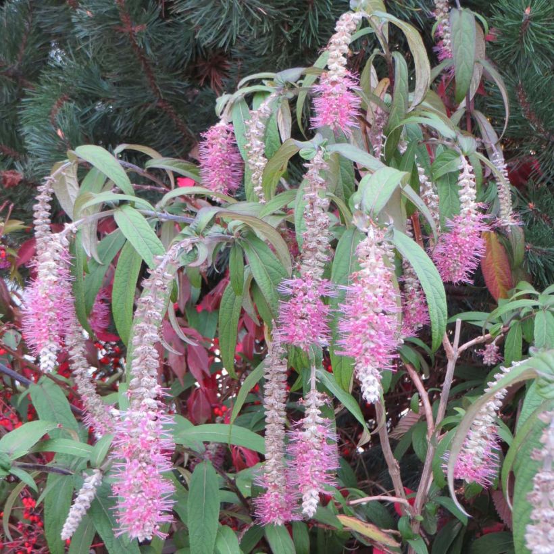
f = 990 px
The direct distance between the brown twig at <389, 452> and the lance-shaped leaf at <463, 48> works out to 36.1cm.
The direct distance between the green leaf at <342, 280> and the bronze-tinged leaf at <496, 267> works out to 28.6cm.
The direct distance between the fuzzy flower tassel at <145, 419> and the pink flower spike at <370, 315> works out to 16.2cm.
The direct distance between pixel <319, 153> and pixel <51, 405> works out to 36.0cm.
